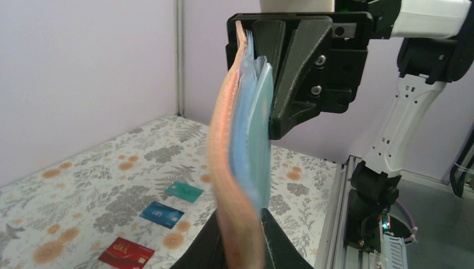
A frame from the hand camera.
* **claw alignment to the red card at x=126, y=255:** 21.2 centimetres to the left; 31.9 centimetres down.
* **the red card at x=126, y=255 offset from the fingertips along pointing direction:** 23.3 centimetres.
